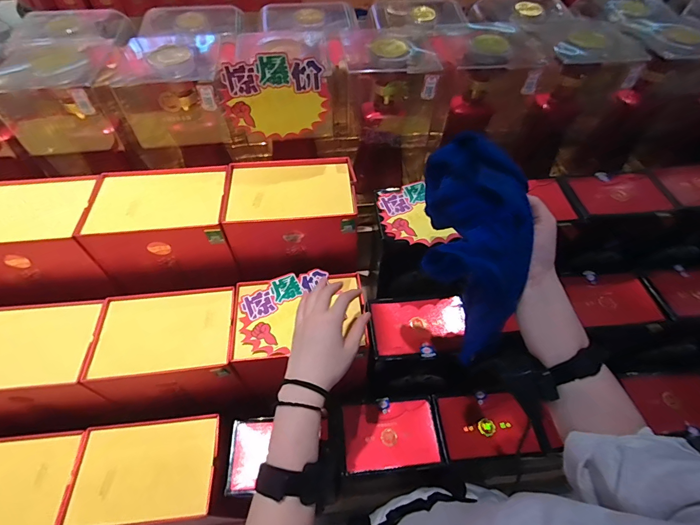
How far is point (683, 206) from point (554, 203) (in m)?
0.204

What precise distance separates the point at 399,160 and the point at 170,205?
0.390m

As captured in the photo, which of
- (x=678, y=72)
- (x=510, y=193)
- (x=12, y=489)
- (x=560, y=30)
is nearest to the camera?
(x=510, y=193)

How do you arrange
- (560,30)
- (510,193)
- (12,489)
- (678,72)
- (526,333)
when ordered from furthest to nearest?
(560,30) > (678,72) > (12,489) > (526,333) > (510,193)

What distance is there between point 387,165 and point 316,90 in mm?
201

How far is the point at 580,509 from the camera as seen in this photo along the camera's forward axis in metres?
0.294

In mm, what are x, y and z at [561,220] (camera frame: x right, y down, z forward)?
(316, -63, 546)

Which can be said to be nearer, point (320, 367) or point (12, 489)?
point (320, 367)

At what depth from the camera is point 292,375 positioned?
1.329 ft

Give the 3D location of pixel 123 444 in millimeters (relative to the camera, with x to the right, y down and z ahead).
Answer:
(-313, 251, 504)

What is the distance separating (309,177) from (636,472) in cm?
48.9

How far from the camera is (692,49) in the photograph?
575mm

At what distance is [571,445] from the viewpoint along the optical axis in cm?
37.9

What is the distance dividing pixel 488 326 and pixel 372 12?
1.875ft

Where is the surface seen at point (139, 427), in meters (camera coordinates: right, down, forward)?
(-0.298, 0.233, 0.516)

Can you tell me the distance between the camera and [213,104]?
0.496 meters

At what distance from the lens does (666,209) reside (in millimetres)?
559

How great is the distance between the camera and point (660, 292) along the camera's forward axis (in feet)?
1.921

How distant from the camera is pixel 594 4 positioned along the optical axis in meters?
0.650

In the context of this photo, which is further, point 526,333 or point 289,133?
point 289,133

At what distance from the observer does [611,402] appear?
382 millimetres

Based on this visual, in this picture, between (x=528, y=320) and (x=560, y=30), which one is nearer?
(x=528, y=320)

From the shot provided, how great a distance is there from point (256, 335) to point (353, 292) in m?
0.143
